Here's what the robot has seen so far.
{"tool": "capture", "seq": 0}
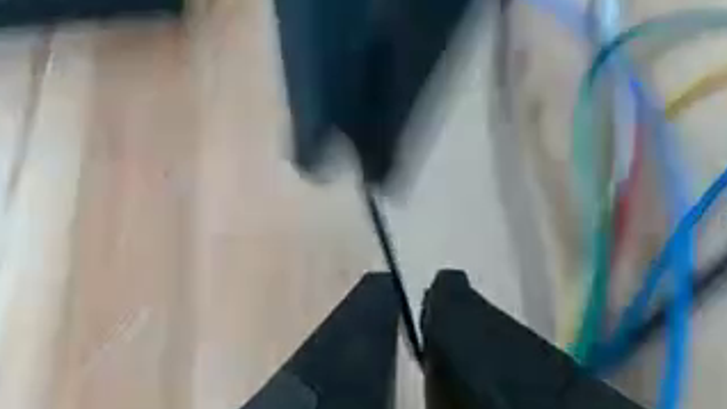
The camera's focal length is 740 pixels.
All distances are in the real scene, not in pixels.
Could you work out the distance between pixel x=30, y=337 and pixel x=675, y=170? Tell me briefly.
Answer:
About 155 millimeters, straight-line.
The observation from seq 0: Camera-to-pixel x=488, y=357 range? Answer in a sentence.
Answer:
That's 78 millimeters.
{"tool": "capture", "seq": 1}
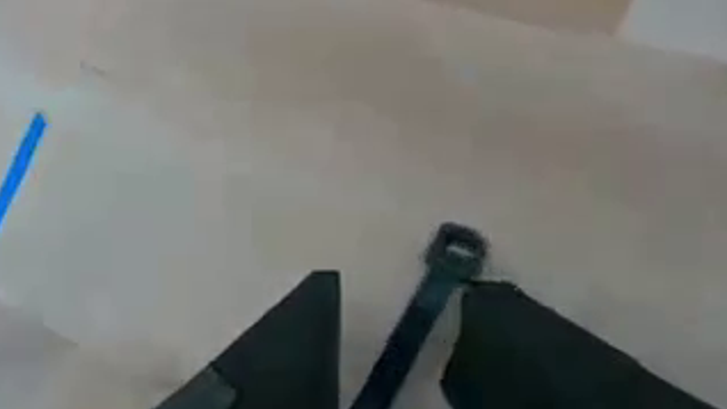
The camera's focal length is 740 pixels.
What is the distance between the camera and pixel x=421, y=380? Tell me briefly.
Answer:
Approximately 112 millimeters.
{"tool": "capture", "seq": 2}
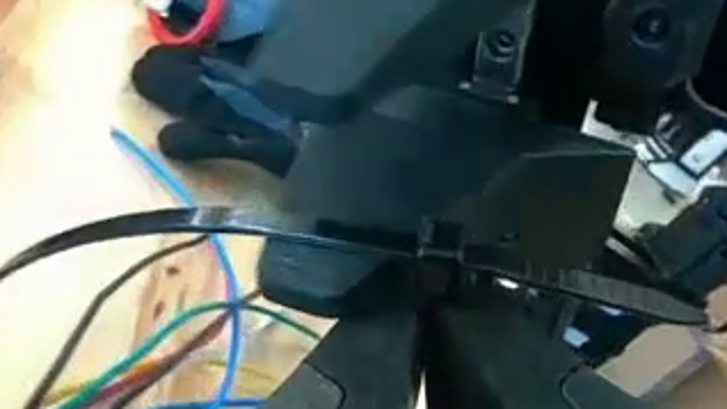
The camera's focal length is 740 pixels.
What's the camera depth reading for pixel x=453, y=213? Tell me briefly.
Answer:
125 millimeters.
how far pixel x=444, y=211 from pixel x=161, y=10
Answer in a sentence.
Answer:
I'd say 307 millimeters.
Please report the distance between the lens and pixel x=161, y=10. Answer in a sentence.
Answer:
The depth is 385 millimeters.
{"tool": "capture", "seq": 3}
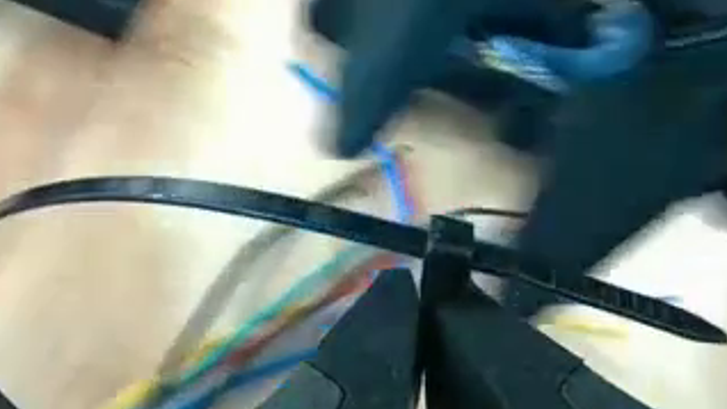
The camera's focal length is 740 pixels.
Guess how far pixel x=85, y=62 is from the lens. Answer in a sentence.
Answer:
It's about 245 millimeters away.
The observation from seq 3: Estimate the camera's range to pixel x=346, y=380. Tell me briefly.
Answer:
Close to 71 millimeters.
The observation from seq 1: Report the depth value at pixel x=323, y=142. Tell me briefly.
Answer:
Somewhere near 134 millimeters.
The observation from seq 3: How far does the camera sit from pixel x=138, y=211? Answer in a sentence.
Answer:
I'd estimate 206 millimeters.
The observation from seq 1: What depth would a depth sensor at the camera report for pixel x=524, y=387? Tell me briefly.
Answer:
Around 79 millimeters.
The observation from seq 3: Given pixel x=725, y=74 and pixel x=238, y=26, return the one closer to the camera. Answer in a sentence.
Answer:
Pixel x=725, y=74 is nearer.
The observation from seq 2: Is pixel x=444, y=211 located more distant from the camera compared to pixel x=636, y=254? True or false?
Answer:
False
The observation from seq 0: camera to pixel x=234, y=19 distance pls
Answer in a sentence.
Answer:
I'd say 224 millimeters.
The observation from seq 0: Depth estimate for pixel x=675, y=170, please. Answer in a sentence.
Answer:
It's 187 millimeters away.
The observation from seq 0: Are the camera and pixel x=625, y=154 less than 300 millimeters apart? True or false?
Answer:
True
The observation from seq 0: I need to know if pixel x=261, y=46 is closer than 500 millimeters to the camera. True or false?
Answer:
True
